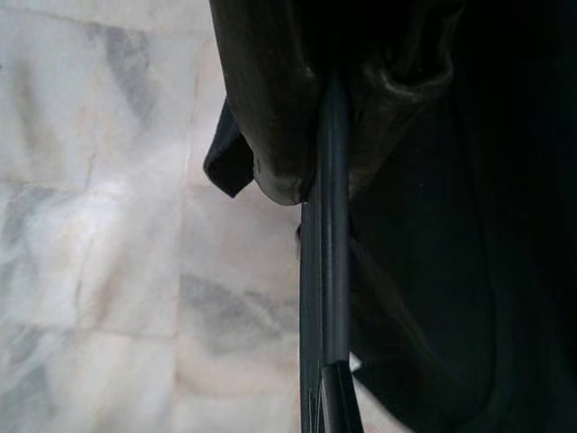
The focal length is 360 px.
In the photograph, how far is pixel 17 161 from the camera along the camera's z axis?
2.282 ft

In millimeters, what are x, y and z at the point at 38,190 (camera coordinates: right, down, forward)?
(-493, -59, 700)

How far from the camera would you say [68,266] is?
28.02 inches

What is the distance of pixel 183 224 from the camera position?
708 millimetres

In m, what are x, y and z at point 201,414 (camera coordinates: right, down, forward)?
(-0.184, 0.399, 0.741)

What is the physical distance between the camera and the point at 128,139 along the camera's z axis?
2.287ft

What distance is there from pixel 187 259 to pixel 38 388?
1.344ft

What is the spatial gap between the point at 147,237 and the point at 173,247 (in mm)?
55

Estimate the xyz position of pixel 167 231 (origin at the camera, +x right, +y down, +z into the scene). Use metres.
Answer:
(-0.242, 0.020, 0.709)

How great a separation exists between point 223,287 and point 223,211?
0.494 ft

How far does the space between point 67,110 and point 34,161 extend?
119 mm

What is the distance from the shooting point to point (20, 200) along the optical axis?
0.701 meters

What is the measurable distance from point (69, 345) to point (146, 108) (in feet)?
1.630

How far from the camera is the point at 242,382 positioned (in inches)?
29.00

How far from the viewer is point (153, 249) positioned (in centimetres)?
71.1

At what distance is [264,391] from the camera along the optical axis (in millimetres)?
739

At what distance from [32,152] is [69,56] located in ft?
0.644

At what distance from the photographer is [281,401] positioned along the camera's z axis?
0.742m
